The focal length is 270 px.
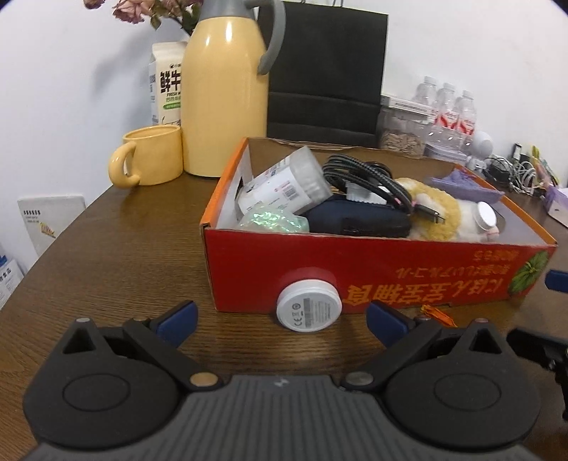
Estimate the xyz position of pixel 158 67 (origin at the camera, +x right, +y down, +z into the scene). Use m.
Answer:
(-0.210, -0.289, 0.347)

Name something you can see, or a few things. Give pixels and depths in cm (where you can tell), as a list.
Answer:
- dark pouch [355, 220]: 19.1 cm
- red cardboard box [408, 277]: 16.0 cm
- yellow thermos [224, 95]: 32.2 cm
- black cable [369, 177]
- red-and-white round jar [308, 301]: 15.2 cm
- clear bottle [284, 184]

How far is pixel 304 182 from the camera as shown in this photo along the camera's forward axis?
213mm

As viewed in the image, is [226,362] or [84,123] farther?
[84,123]

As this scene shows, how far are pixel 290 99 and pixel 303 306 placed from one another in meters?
0.43

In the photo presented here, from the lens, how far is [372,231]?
0.612 ft

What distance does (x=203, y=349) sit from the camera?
0.15m

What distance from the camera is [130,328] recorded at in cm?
8.0

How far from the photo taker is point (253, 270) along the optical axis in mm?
152

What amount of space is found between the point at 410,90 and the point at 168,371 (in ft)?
2.32

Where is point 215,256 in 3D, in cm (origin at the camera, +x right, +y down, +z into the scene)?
(-3.8, 1.1, 14.6)

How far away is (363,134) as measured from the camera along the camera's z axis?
485 mm

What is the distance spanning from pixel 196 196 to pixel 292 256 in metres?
0.23

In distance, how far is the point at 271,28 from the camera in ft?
1.25

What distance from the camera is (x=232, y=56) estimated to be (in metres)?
0.29

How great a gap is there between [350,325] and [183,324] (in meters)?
0.11

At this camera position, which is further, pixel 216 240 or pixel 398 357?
pixel 216 240

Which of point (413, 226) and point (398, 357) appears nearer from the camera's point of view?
point (398, 357)
